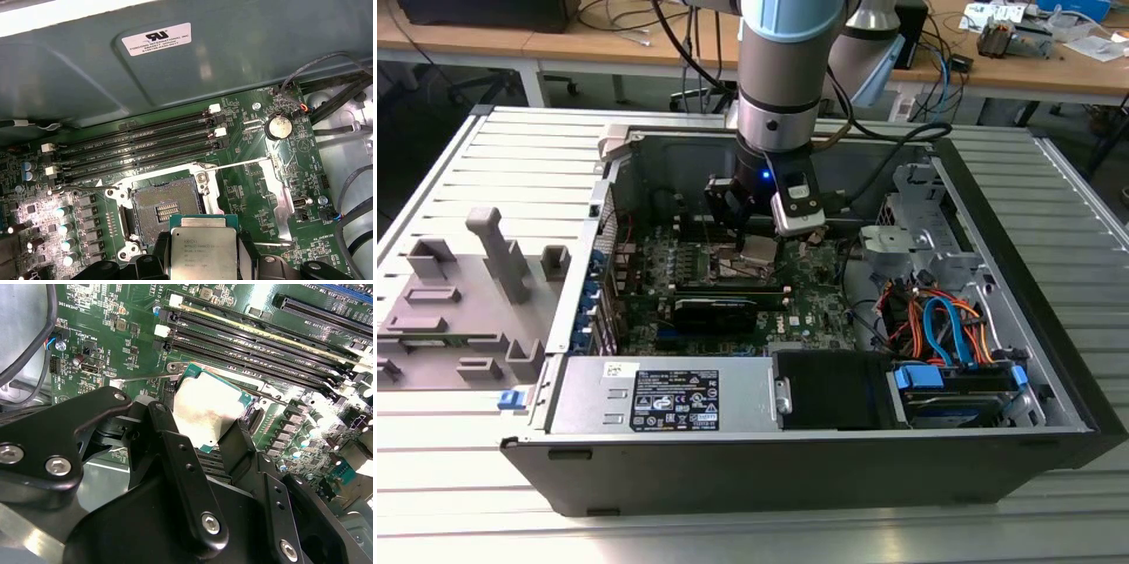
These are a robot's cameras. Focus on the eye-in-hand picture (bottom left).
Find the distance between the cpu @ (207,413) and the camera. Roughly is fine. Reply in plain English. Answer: It's roughly 147 mm from the lens.
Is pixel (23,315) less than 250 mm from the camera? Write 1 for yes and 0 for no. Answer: 1
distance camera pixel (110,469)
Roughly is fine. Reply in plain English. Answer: 237 mm.
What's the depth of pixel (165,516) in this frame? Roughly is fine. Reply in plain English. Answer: 69 mm, roughly.
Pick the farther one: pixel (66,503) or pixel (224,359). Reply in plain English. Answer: That's pixel (224,359).
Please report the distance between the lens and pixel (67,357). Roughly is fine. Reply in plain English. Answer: It's about 182 mm away.
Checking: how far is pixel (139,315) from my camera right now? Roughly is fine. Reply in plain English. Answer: 164 mm.
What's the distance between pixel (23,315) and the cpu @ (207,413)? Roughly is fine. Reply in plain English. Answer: That's roughly 162 mm.
